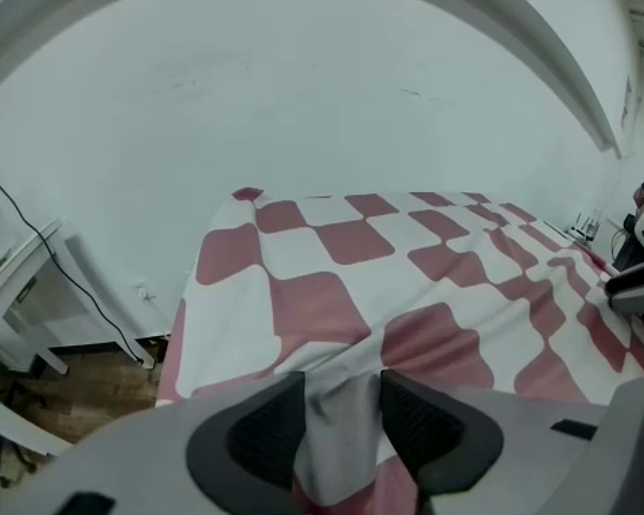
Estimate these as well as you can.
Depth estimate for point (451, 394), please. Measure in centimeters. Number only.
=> 5.5
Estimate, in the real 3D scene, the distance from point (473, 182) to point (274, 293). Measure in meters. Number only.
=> 1.039
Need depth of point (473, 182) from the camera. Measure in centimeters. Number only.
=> 77.0
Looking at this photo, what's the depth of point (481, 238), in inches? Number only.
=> 8.4
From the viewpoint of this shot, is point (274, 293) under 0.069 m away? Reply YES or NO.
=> NO.
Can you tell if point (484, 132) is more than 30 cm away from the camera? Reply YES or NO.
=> YES.
